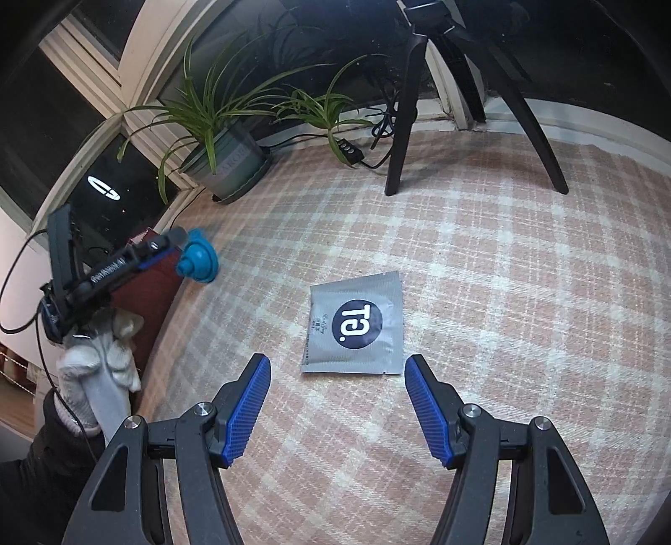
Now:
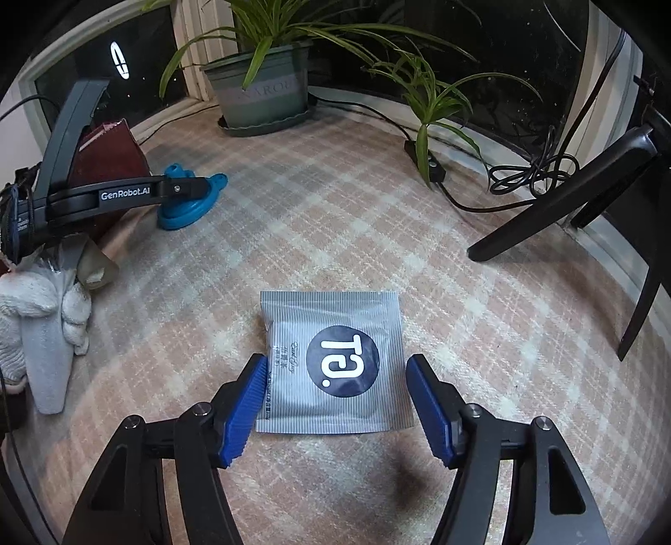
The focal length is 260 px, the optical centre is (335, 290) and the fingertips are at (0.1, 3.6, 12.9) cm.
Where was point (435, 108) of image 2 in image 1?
[327, 116]
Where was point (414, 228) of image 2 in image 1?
[348, 199]
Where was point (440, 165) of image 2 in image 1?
[357, 148]
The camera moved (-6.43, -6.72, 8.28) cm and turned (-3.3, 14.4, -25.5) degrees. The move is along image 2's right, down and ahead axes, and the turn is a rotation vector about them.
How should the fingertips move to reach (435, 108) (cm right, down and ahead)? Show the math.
Match in image 1: (327, 116)
Lens distortion: too large to triangulate
Depth ≈ 17.5 cm
Right of the camera ≈ 8.7 cm
Down from the camera ≈ -16.1 cm
Offset = (right, down, depth) - fingertips = (8.7, -16.1, 17.5) - (0.1, 3.6, 12.9) = (8.6, -19.7, 4.6) cm
Between the fingers? no
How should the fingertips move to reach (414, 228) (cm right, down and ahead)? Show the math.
Match in image 1: (348, 199)
Lens distortion: small
With the camera's turn undone = (348, 199) rotated by (3.3, -14.4, 25.5) degrees = (326, 183)
Parallax in x = 326 - 414 = -88 px
Pixels from centre = 326 - 335 = -9 px
Depth = (focal length * move right - pixels from centre * move ahead) / parallax = (260 * (-6.43) - (-9) * 8.28) / (-88) = (-1671.8 - (-74.52)) / (-88) = -1597.28 / (-88) = 18.2 cm
Right of the camera ≈ 5.8 cm
Down from the camera ≈ -4.6 cm
Offset = (right, down, depth) - fingertips = (5.8, -4.6, 18.2) - (0.1, 3.6, 12.9) = (5.7, -8.2, 5.3) cm
Between the fingers? no
